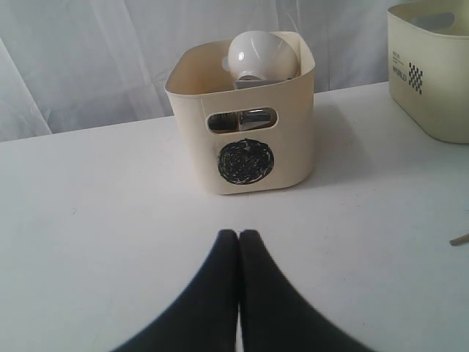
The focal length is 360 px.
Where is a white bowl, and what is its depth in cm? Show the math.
Position in the image: (259, 55)
Opposite edges: (228, 55), (296, 56)
Apparent span = √((296 - 228)² + (56 - 55)²) = 68 px
Actual span ≈ 10.2 cm
Distance = focal length × actual span / apparent span = 360 × 10.2 / 68 = 54.0 cm
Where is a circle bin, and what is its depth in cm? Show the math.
Position in the image: (272, 157)
Opposite edges: (178, 126), (313, 104)
Apparent span = √((313 - 178)² + (126 - 104)²) = 137 px
Actual span ≈ 15.7 cm
Distance = focal length × actual span / apparent span = 360 × 15.7 / 137 = 41.3 cm
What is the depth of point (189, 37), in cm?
72.5
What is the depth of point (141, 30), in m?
0.720
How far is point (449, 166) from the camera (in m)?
0.441
